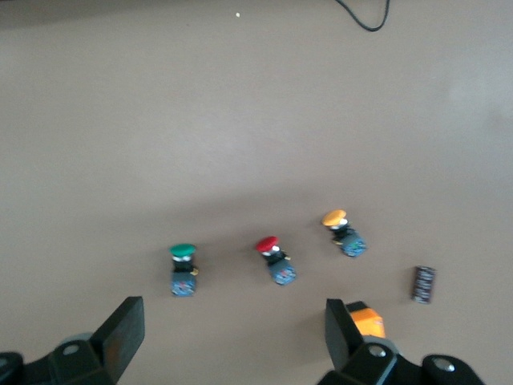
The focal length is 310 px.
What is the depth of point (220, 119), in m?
0.503
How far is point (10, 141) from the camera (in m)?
0.470
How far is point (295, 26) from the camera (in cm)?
50.3
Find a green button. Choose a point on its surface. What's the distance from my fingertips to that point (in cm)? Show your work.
Where the fingertips would meet: pixel (238, 306), depth ≈ 16.4 cm
Green button: pixel (184, 249), depth ≈ 49.6 cm
Forward = object depth − fingertip depth = 49.6 − 16.4 = 33.2 cm
Right of the fingertips ≈ -10.7 cm
Down from the fingertips ≈ 2.9 cm
Straight-line distance = √(forward² + right² + down²) = √(33.2² + (-10.7)² + 2.9²) = 35.0 cm
